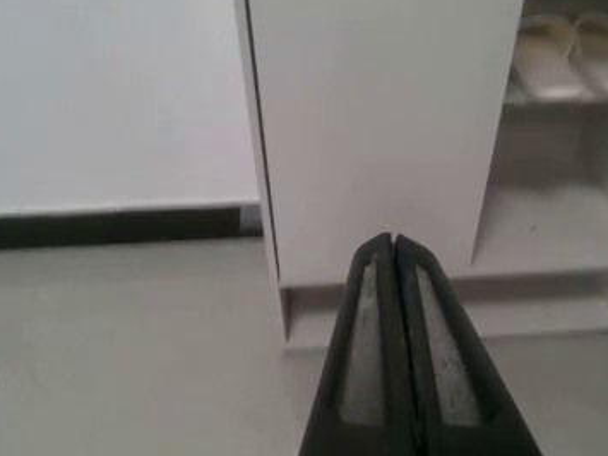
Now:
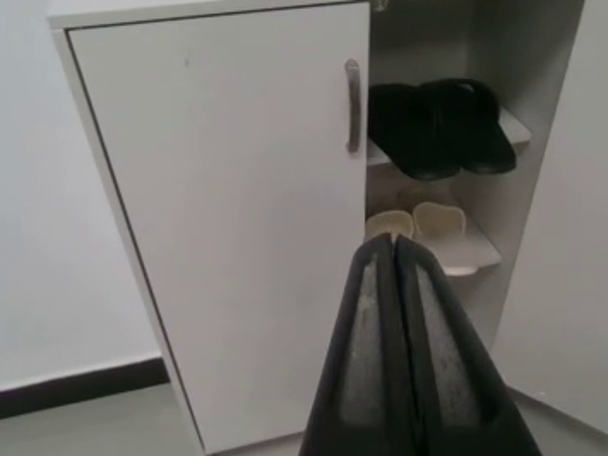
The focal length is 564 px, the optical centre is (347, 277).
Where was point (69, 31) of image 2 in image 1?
out of view
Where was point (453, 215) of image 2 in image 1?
out of view
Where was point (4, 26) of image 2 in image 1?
out of view
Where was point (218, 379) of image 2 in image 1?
[311, 164]
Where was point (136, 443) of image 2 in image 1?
[205, 290]
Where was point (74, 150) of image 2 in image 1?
out of view
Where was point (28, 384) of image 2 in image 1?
[102, 211]
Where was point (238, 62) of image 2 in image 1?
out of view
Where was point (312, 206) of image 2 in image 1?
out of view
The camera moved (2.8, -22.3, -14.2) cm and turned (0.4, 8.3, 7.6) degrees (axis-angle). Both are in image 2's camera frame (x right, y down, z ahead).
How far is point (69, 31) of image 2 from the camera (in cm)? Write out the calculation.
In image 1: out of view, so can't triangulate
Estimated depth ≈ 39.4 cm
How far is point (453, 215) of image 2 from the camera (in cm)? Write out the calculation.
In image 1: out of view, so can't triangulate
Estimated depth ≈ 84.2 cm
